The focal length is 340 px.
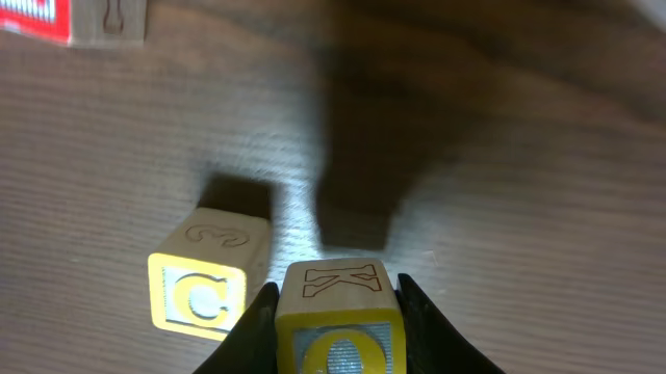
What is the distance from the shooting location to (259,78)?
0.106m

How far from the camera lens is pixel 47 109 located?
4.61 inches

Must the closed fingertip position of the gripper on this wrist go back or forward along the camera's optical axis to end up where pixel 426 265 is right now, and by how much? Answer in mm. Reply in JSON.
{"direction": "forward", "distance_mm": 30}

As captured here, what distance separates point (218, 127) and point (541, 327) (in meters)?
0.142

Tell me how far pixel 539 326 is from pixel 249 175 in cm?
12.4

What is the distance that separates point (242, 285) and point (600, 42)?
12.2 cm

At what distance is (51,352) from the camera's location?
0.165 m

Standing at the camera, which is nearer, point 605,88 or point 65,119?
point 605,88

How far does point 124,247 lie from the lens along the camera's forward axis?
13.6 cm

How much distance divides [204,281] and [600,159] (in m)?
0.127

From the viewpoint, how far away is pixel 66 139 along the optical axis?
0.396 feet

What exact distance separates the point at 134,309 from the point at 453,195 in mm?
142

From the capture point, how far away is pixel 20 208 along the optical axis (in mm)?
134

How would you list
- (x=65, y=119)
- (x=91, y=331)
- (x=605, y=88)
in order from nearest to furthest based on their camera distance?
(x=605, y=88) → (x=65, y=119) → (x=91, y=331)

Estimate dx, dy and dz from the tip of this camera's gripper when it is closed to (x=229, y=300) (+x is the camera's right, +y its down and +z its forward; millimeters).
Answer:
(-30, 0, 7)

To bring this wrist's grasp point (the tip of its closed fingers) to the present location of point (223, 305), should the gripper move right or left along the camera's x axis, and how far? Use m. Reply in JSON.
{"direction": "left", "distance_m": 0.032}

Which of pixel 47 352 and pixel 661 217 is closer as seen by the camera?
pixel 661 217

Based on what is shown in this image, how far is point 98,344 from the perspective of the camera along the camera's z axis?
0.522ft

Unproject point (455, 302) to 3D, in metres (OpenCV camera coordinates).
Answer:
(0.048, 0.045, 0.129)

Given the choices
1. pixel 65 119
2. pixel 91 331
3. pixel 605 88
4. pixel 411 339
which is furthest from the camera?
pixel 91 331

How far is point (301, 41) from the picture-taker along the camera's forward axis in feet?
0.329

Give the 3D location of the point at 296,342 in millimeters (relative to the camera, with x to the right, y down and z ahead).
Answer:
(-8, 36, 78)

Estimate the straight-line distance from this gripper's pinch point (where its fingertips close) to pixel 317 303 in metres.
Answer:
0.015

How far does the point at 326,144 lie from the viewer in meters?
0.111

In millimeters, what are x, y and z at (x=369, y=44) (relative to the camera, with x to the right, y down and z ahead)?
(12, -42, 99)

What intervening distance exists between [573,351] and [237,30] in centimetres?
17.0

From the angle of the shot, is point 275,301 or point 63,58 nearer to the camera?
point 275,301
